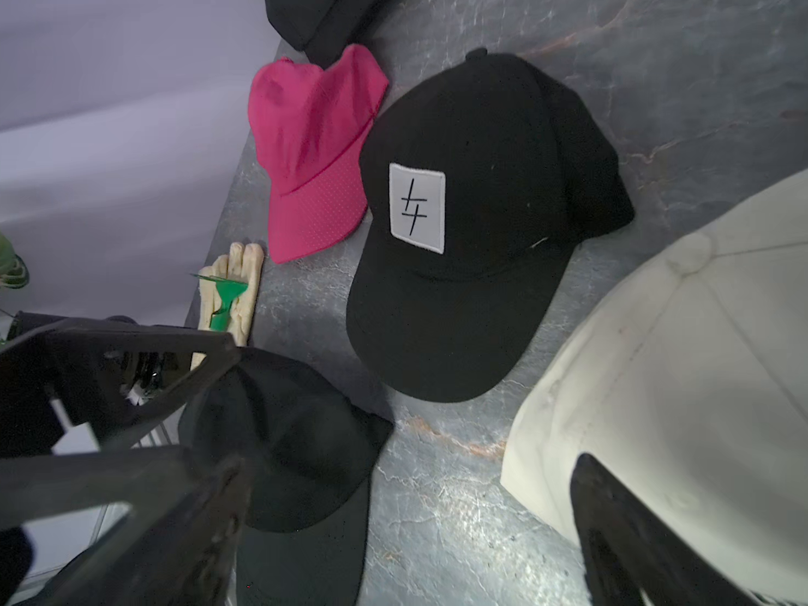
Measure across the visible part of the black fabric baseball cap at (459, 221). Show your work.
Physical size: about 16.5 cm
Edge pixels: (364, 144), (552, 296)
Size in pixels = sqrt((552 - 364)^2 + (296 - 144)^2) = 242 px
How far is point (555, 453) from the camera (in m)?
0.149
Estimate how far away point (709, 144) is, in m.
0.193
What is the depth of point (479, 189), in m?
0.215
